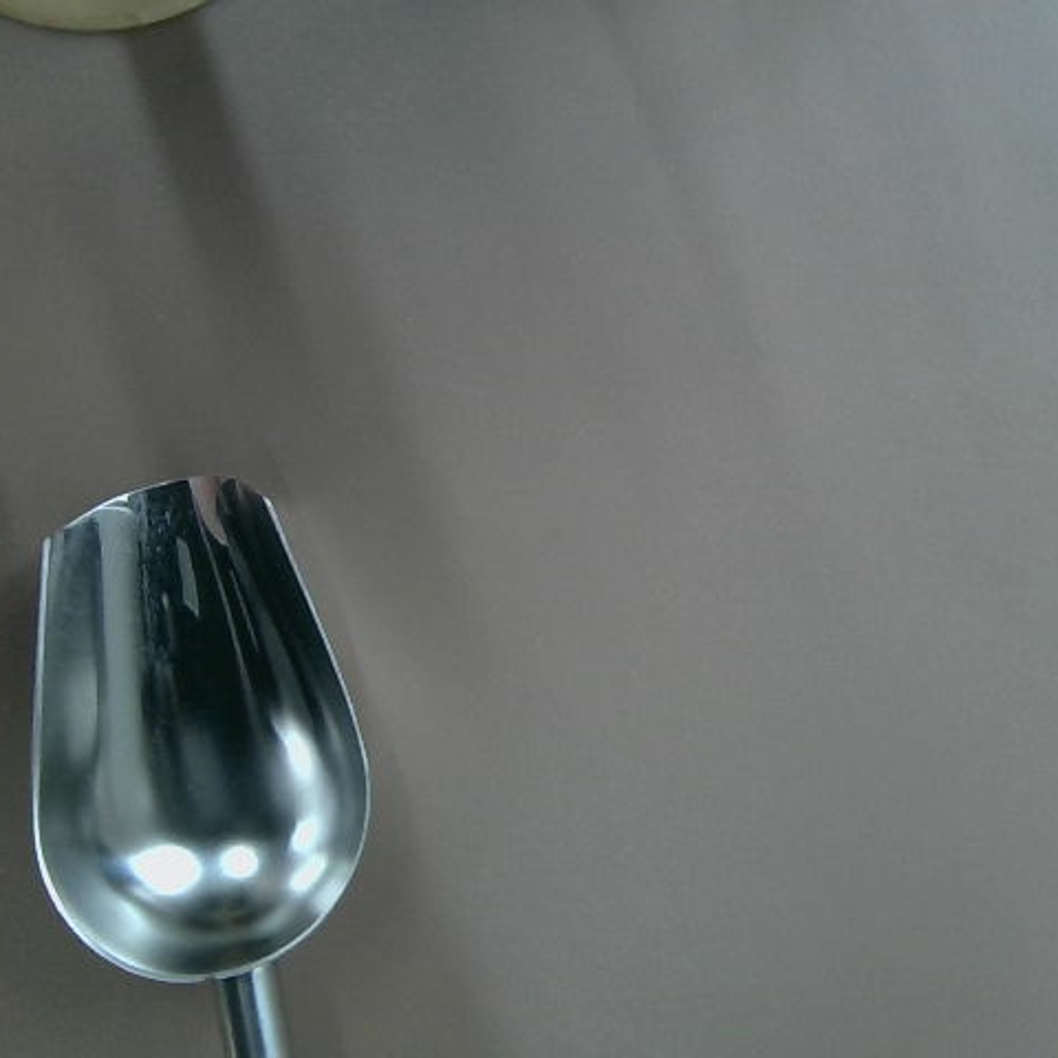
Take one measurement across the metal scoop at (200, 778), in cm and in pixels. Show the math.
Physical span ≈ 14.8 cm
Edge pixels: (200, 479), (200, 977)
Span in pixels = 977 - 479 = 498 px
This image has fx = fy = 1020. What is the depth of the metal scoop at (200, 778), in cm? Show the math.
Distance = focal length * physical span / span in pixels = 1020 * 14.8 / 498 = 30.3 cm
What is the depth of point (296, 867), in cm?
30.8
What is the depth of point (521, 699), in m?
0.34
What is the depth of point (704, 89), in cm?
33.9
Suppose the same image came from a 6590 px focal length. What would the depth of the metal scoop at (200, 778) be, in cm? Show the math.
Distance = focal length * physical span / span in pixels = 6590 * 14.8 / 498 = 195.8 cm
